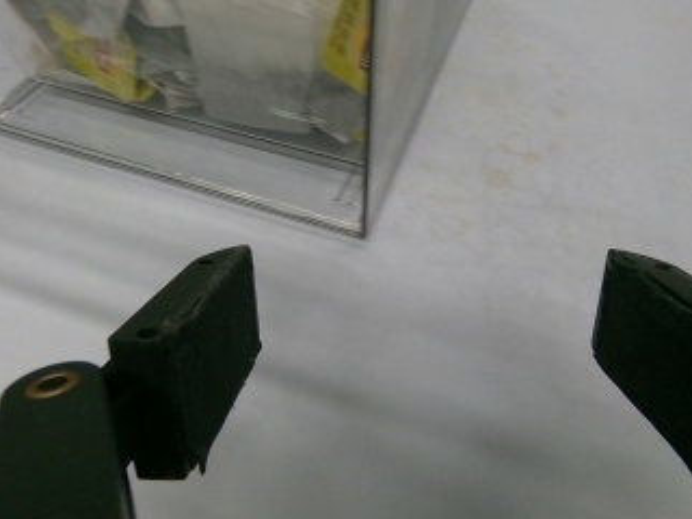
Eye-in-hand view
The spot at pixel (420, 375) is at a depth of 0.130m.
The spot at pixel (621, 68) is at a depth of 0.208m.
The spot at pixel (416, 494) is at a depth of 0.113m.
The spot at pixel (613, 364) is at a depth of 0.089m.
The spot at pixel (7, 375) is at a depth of 0.134m.
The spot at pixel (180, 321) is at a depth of 0.071m.
